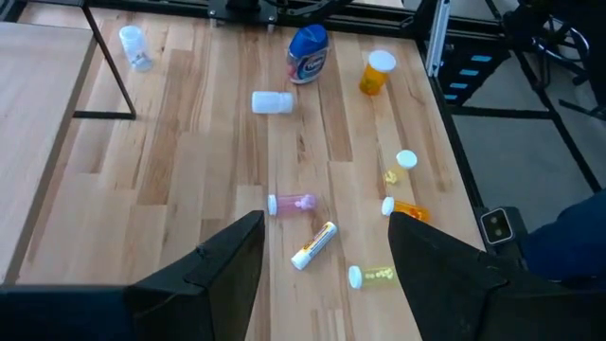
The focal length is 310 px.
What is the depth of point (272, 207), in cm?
40.8
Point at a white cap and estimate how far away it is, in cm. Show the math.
Position in the image: (382, 60)
Edges: (369, 57), (395, 65)
Span in pixels = sqrt((395 - 369)**2 + (65 - 57)**2) = 27 px
Actual span ~ 4.3 cm
Depth = focal length * actual span / span in pixels = 310 * 4.3 / 27 = 49.4 cm
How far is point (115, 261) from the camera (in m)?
0.357
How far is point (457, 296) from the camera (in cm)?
6.8
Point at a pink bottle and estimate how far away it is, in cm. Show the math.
Position in the image: (299, 203)
Edges: (268, 205), (314, 205)
Span in pixels = 314 - 268 = 46 px
Actual span ~ 6.4 cm
Depth = focal length * actual span / span in pixels = 310 * 6.4 / 46 = 43.1 cm
